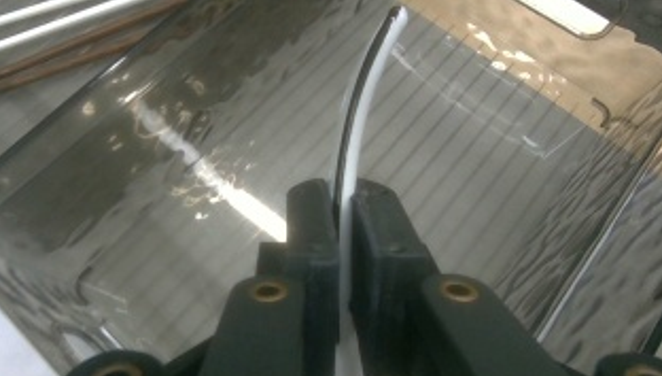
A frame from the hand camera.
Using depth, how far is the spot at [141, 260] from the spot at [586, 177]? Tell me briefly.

About 21.2 centimeters, straight-line.

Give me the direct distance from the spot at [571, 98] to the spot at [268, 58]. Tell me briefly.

approx 16.8 centimeters

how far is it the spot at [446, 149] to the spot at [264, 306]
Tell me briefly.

Roughly 19.4 centimeters.

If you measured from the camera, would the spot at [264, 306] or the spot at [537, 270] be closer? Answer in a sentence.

The nearer one is the spot at [264, 306].

